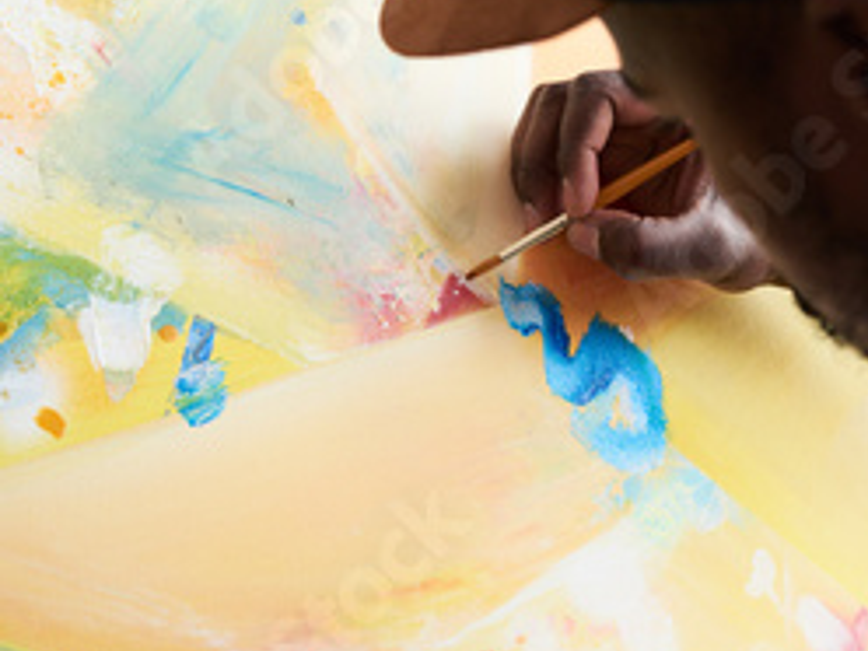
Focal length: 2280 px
Along the camera's viewing axis, the paintbrush @ (600, 201) is 94.1 cm out.
